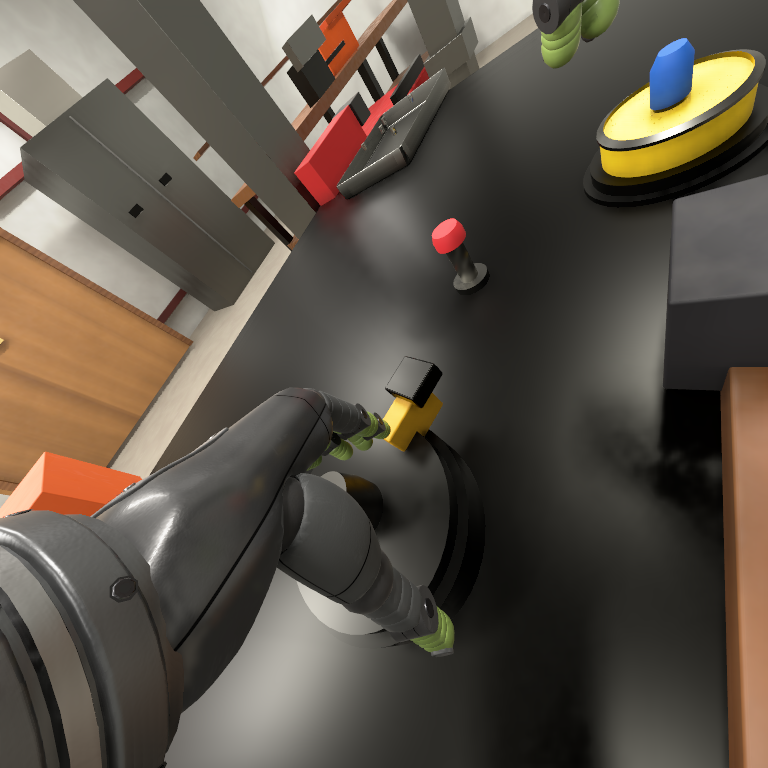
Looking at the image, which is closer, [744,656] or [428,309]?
[744,656]

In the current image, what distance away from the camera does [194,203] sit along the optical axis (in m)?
4.106

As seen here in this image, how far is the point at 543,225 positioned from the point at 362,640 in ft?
1.489

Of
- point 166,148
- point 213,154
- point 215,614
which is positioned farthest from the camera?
point 213,154

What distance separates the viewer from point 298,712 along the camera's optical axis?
25.1 centimetres

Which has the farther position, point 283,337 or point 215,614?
point 283,337

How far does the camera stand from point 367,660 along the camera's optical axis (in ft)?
0.787

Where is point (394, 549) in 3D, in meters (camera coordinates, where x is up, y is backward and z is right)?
(-0.121, -0.222, 0.008)

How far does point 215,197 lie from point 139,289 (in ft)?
6.129

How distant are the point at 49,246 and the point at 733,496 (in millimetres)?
6255

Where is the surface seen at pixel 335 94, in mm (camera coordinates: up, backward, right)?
(2365, -2479, -396)

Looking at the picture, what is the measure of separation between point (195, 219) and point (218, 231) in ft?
0.971

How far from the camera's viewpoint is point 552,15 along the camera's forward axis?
0.379ft

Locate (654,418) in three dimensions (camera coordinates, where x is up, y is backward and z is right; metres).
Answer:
(-0.024, -0.210, 0.187)

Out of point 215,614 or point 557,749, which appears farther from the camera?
point 557,749

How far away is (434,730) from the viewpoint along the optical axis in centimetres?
19.6

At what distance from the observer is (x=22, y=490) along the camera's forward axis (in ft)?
1.752

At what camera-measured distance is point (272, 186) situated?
101.5 cm

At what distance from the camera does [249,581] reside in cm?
6.8

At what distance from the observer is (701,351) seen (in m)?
0.171

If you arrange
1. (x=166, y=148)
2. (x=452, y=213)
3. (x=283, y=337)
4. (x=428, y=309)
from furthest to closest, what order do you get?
1. (x=166, y=148)
2. (x=283, y=337)
3. (x=452, y=213)
4. (x=428, y=309)

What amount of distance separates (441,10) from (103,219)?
4221 mm

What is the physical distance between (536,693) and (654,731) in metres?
0.053
